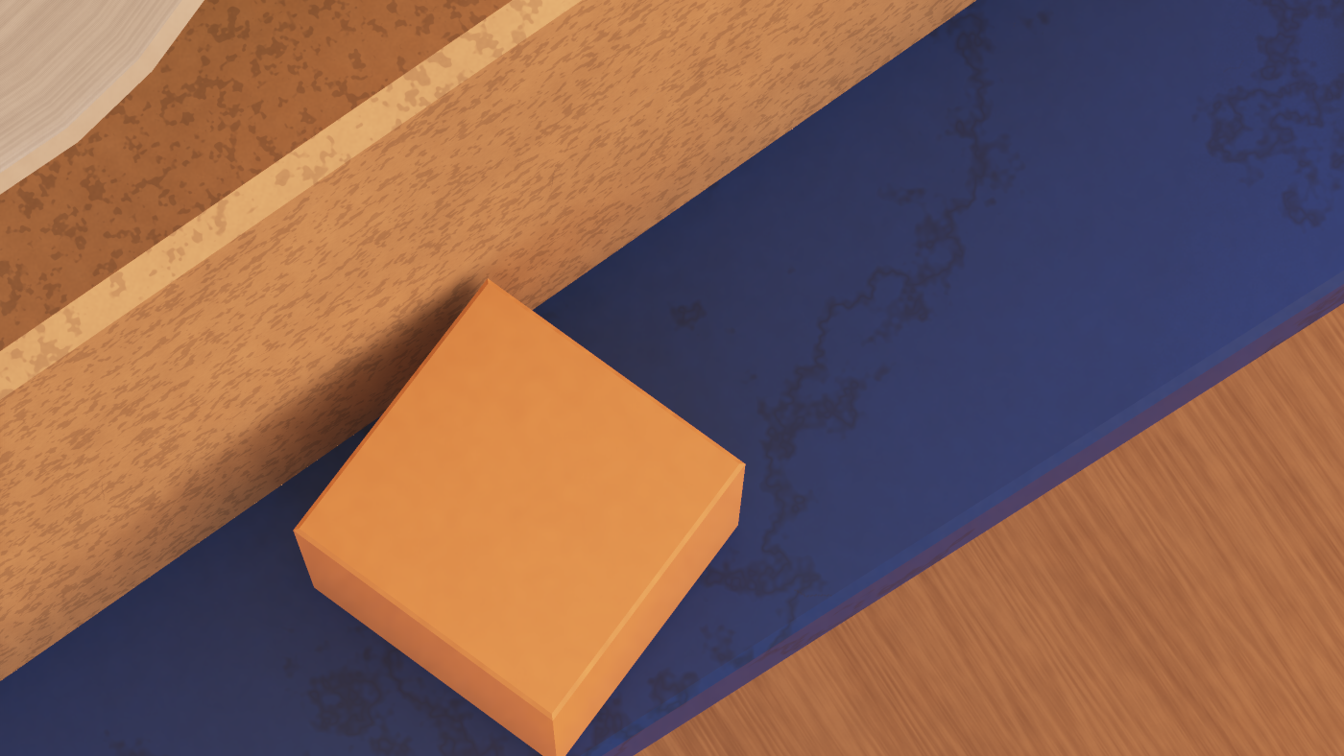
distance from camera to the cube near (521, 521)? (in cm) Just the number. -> 82
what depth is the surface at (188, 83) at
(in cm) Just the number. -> 89
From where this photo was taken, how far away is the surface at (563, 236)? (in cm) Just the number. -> 85
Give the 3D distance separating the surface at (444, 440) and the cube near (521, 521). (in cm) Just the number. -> 2
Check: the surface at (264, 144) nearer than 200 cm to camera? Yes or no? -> yes
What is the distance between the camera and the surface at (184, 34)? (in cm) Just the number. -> 89
